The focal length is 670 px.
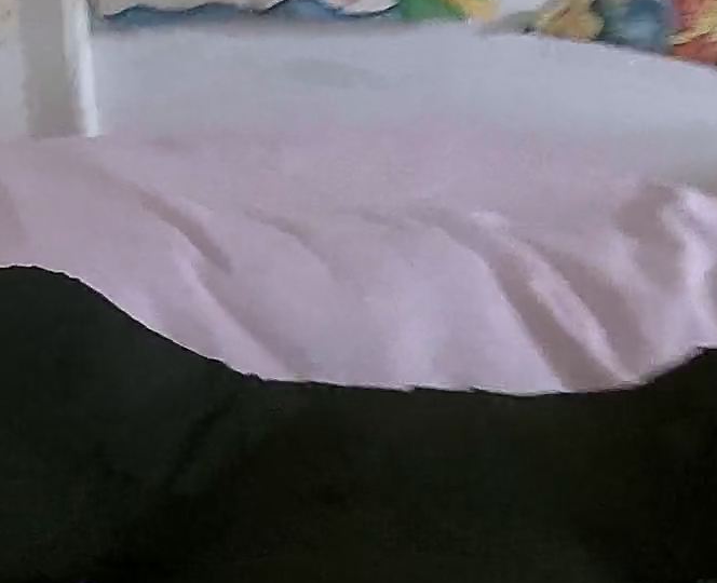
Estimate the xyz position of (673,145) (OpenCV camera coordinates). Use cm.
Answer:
(24.0, -12.1, 46.9)

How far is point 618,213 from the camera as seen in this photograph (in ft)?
1.248

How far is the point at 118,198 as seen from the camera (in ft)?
0.964

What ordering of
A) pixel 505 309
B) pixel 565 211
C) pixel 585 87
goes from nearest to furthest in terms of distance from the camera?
1. pixel 505 309
2. pixel 565 211
3. pixel 585 87

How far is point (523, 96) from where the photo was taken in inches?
17.52

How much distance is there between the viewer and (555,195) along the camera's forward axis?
38.8 centimetres

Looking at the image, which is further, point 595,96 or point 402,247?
point 595,96

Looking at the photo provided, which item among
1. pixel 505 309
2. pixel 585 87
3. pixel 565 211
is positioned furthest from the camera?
pixel 585 87

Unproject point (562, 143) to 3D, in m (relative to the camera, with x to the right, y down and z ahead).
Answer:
(0.146, -0.112, 0.464)

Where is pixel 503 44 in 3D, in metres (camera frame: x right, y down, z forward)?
(0.096, -0.170, 0.426)

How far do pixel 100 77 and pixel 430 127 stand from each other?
22.4 cm

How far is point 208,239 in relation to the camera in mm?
276

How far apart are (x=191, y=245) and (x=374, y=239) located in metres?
0.084

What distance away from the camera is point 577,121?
45.7 centimetres

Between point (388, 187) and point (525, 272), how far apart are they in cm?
8.8

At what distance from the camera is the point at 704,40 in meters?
0.425

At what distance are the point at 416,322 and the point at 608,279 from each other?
0.123 meters

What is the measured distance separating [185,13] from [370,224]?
8.01 inches

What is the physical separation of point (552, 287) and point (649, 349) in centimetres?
5.6

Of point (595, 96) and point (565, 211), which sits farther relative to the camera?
point (595, 96)

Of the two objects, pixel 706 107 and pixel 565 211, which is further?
pixel 706 107

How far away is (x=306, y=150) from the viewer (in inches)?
14.87

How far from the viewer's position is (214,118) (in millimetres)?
434
